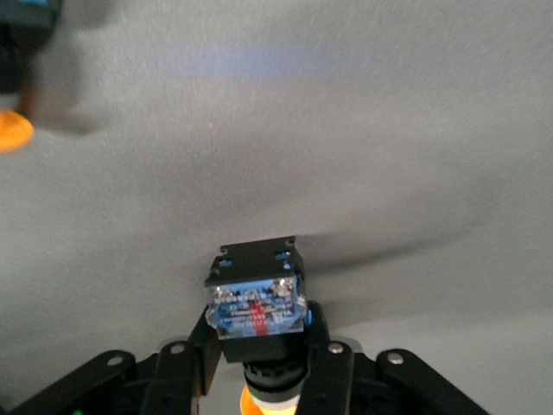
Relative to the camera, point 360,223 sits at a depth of 135 millimetres.
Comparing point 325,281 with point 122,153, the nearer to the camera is point 122,153.
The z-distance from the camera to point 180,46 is 106 millimetres.
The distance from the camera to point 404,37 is 104 millimetres.
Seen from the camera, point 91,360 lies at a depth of 109 millimetres.
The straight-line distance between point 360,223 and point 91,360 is 108 millimetres.
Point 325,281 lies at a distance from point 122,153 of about 98 millimetres.
